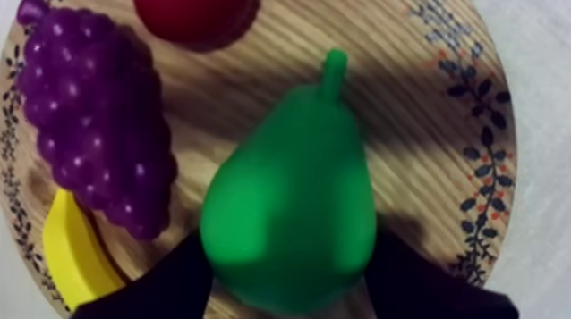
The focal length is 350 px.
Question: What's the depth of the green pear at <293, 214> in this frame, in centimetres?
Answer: 10.4 centimetres.

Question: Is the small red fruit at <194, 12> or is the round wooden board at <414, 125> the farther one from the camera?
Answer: The round wooden board.

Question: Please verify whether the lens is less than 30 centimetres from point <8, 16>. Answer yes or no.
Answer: Yes.

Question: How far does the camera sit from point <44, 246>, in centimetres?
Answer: 16.5 centimetres.

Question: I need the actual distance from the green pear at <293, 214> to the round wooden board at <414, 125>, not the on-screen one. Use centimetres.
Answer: 7.5 centimetres.

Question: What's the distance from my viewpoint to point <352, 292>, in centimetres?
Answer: 16.9 centimetres.

